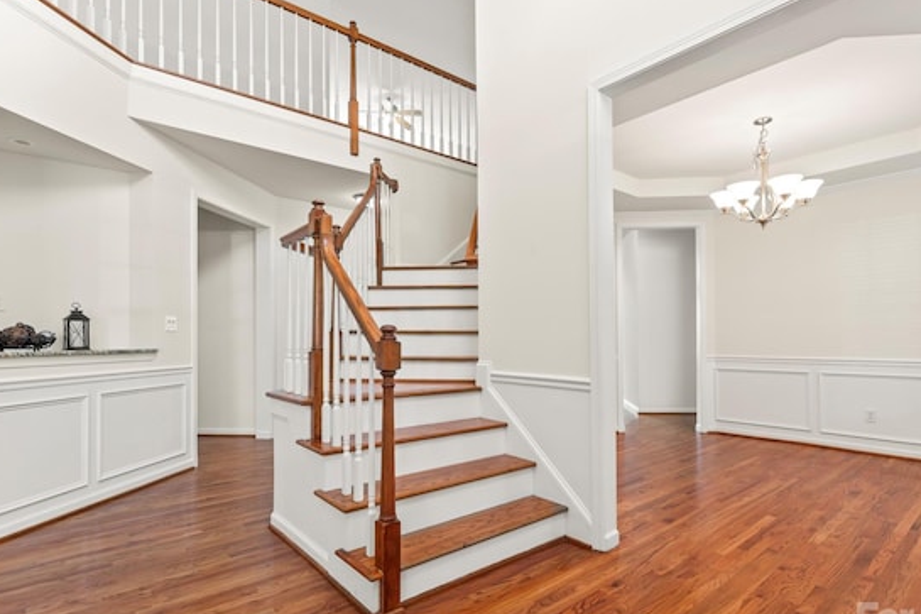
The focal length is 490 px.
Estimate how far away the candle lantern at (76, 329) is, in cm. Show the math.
Endpoints: (76, 302), (76, 350)
Actual size ≈ 32.6 cm
Size in the image = 350 − 302 = 48 px
Depth = focal length × actual size ÷ size in the image = 490 × 32.6 ÷ 48 = 332.8 cm
